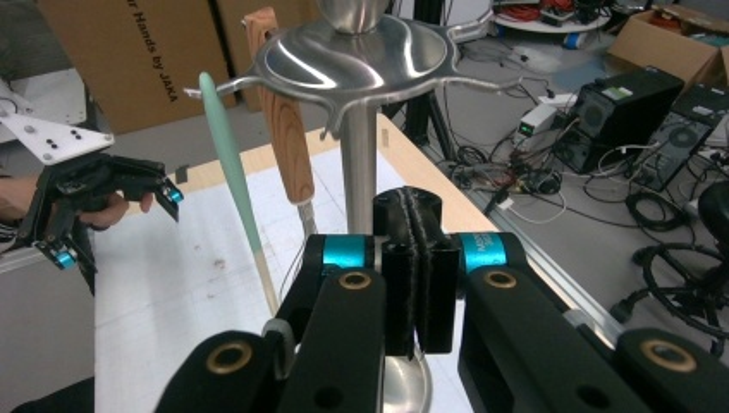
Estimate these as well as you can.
the point at (563, 229) depth (from camera) = 1.41 m.
depth to the point at (157, 147) = 1.82 m.
the point at (250, 135) depth from viewpoint = 1.87 m.
estimated 3D distance, the point at (157, 147) to the point at (310, 150) = 1.41 m.
